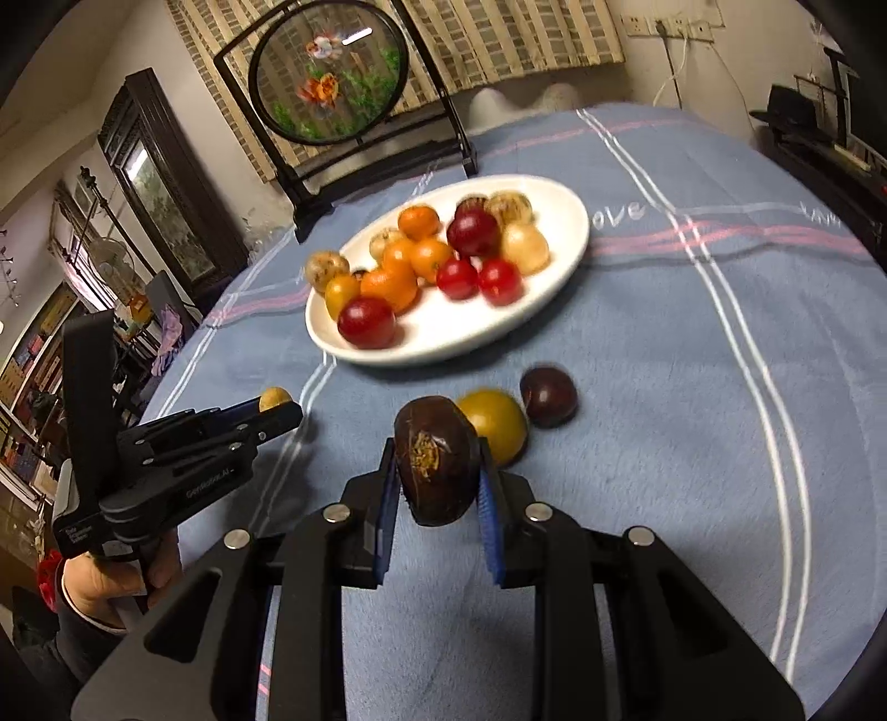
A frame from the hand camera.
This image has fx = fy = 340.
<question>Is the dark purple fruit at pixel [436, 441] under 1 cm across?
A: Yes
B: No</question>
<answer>B</answer>
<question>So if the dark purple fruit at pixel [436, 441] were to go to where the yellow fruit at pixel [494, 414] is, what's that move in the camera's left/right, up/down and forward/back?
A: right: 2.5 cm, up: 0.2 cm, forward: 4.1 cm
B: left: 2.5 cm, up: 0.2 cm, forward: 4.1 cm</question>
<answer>A</answer>
